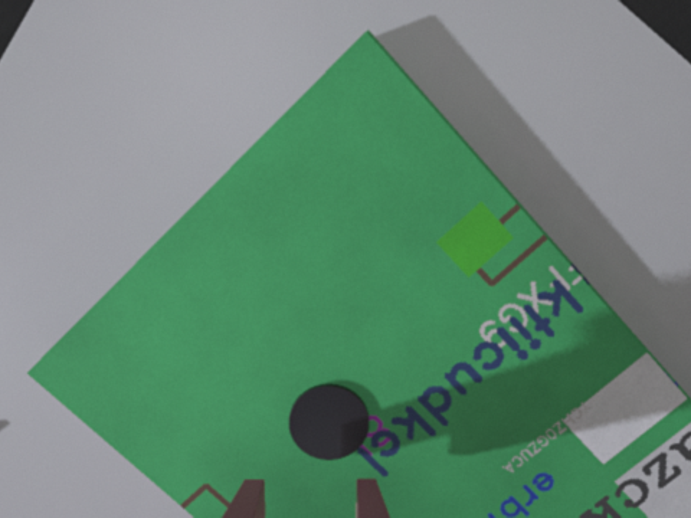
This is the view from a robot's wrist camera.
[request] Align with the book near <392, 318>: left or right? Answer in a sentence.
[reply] Relative to my fingers, the book near <392, 318> is on my right.
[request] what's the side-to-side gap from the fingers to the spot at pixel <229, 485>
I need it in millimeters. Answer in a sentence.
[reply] To line the gripper up with the spot at pixel <229, 485>, it needs to move 25mm to the left.
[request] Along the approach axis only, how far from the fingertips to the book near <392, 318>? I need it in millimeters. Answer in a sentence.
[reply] The gripper's remaining advance to be level with the book near <392, 318> is 15mm.
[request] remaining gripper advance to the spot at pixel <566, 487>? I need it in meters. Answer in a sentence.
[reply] The remaining forward travel before the fingers are even with the spot at pixel <566, 487> is 0.014m.
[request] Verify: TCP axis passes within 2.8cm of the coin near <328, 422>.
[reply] Yes
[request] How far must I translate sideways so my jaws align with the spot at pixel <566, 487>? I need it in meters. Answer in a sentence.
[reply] Lining my fingers up with the spot at pixel <566, 487> takes a sideways move of 0.075m to the right.
